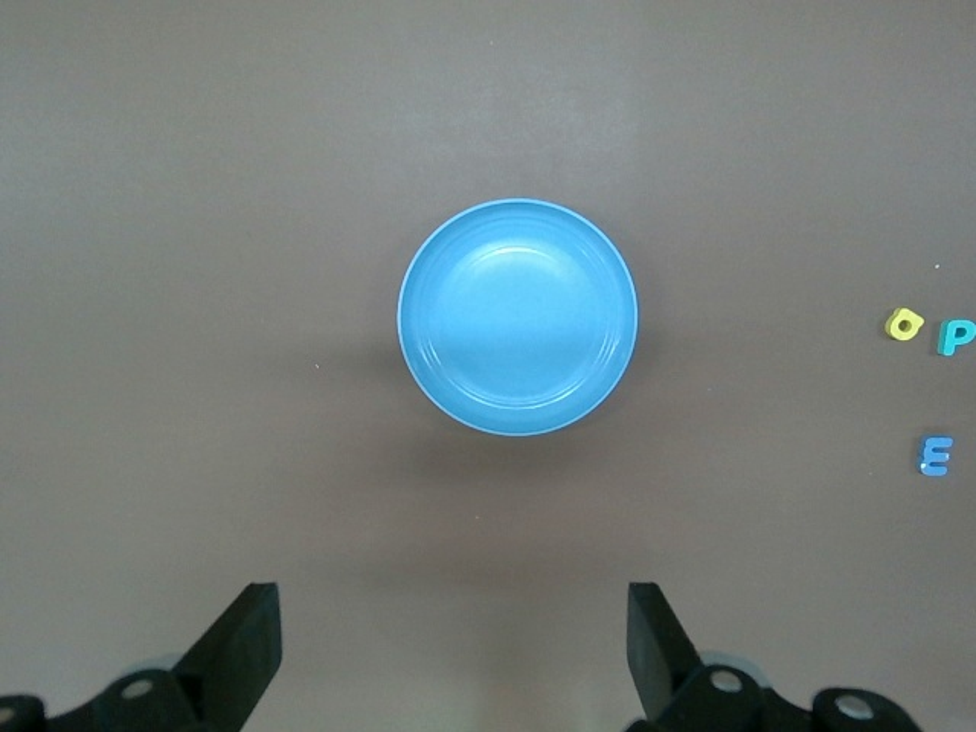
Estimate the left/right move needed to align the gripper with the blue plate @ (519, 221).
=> right 3.1 centimeters
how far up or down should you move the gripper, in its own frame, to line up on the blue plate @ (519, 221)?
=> up 15.6 centimeters
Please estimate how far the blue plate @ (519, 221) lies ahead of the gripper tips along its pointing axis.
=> 32.9 centimeters
